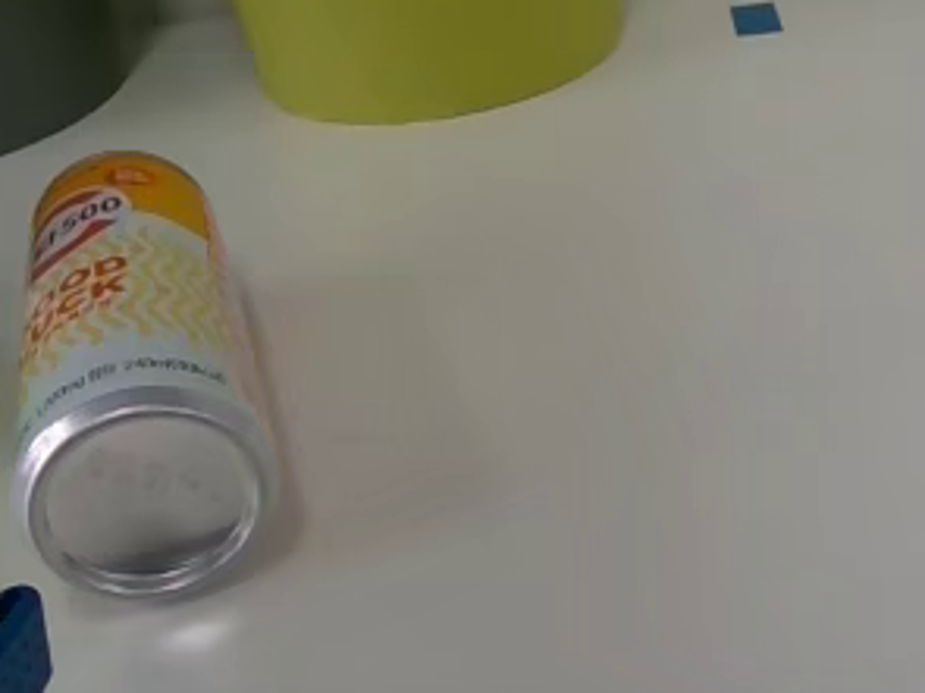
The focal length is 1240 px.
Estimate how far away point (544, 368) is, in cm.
31.6
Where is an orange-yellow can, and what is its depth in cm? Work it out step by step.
Pixel: (142, 415)
Endpoints: (23, 374), (255, 374)
Span in pixels = 255 - 23 = 232 px
Physical span ≈ 4.8 cm
Distance from the camera = focal length × physical span / span in pixels = 1240 × 4.8 / 232 = 25.7 cm
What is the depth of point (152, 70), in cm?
57.4
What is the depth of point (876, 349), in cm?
30.3
